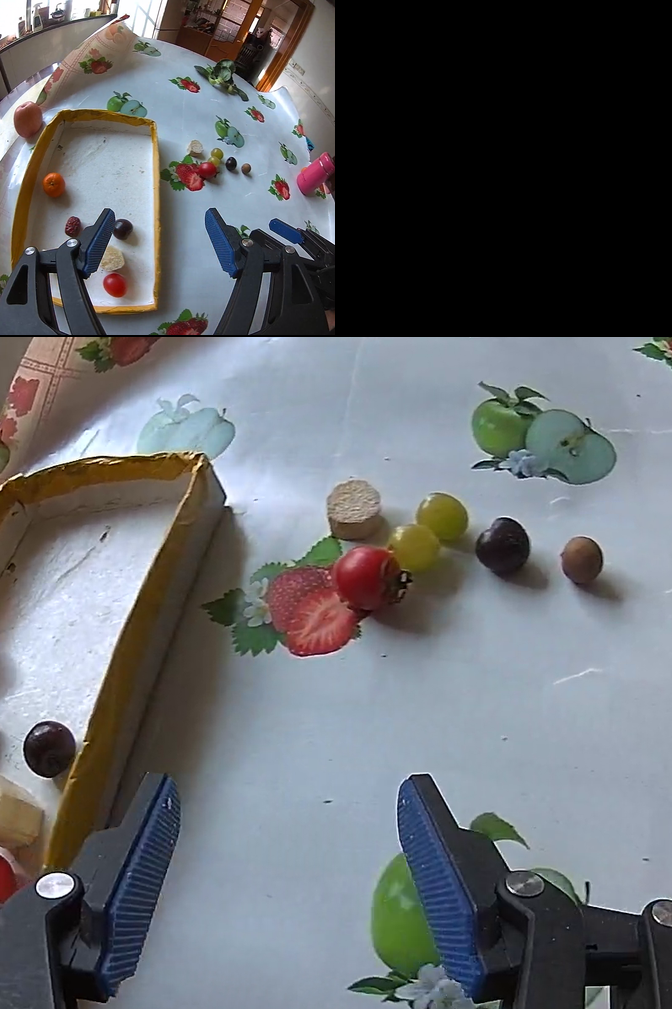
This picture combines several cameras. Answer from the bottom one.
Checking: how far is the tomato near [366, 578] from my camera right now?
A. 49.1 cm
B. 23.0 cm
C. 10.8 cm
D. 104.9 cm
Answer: B.
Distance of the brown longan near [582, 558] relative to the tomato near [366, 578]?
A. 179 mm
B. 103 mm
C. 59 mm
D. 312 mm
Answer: B.
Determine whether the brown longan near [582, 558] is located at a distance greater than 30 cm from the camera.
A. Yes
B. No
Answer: B.
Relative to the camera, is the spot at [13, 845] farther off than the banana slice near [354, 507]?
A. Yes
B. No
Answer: B.
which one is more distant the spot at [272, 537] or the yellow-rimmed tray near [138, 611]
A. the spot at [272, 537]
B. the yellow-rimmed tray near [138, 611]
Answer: A.
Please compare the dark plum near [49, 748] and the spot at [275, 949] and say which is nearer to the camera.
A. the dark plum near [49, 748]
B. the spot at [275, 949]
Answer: B.
